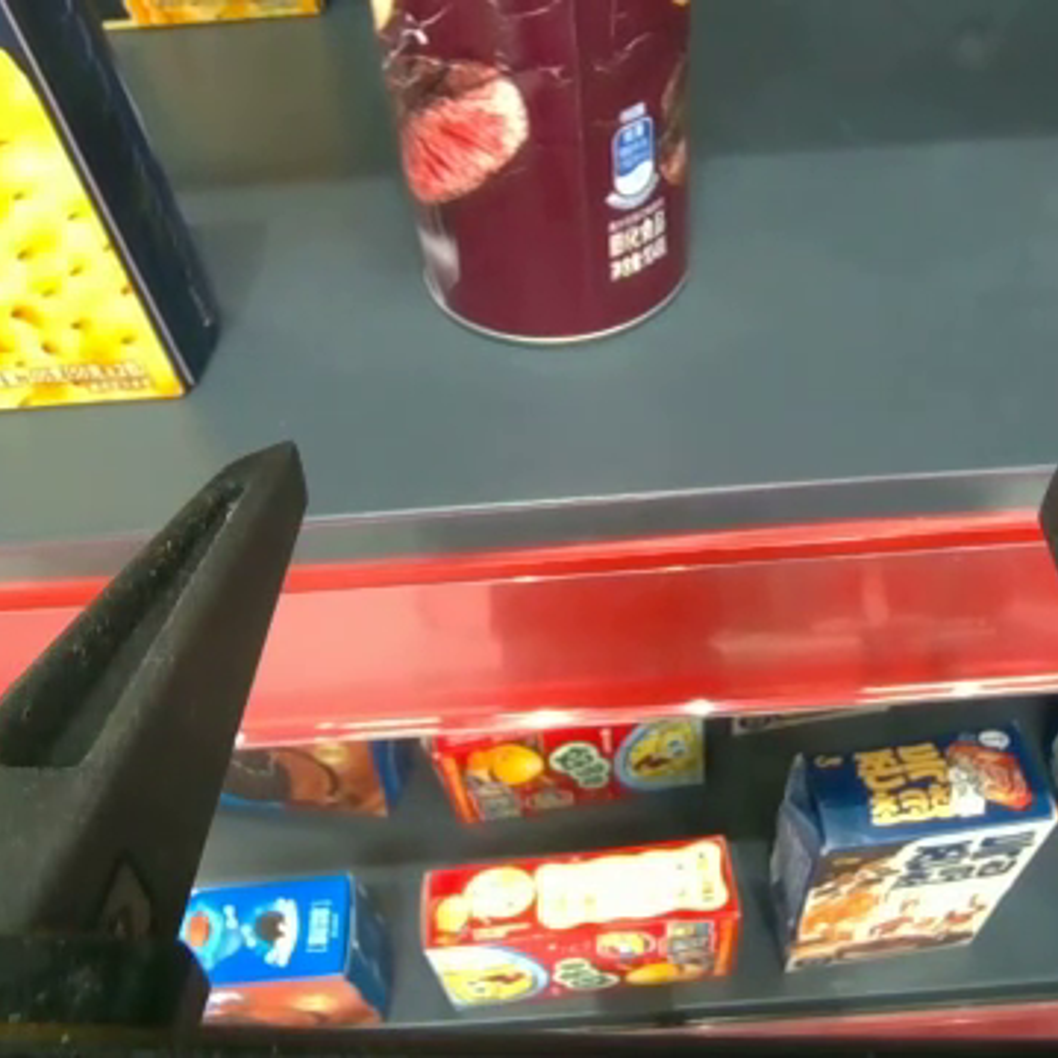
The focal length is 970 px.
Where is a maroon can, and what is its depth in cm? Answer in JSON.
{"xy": [536, 163], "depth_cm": 19.8}
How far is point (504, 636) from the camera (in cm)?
20.9
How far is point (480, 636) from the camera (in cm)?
20.9
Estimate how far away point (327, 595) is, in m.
0.202
